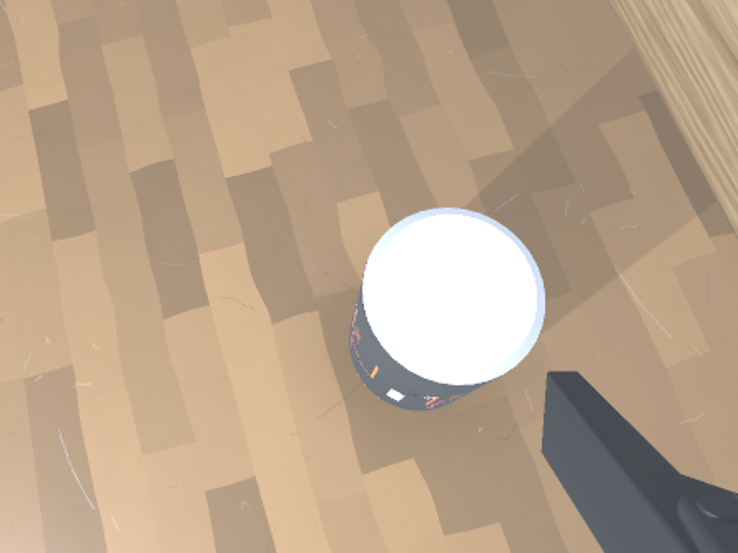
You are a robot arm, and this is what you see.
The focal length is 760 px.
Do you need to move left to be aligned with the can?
No
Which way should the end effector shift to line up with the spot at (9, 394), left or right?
Left
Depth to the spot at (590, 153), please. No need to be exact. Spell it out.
Forty-two centimetres
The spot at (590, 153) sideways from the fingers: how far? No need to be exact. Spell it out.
Eighteen centimetres right
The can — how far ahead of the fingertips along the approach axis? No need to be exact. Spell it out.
Fourteen centimetres
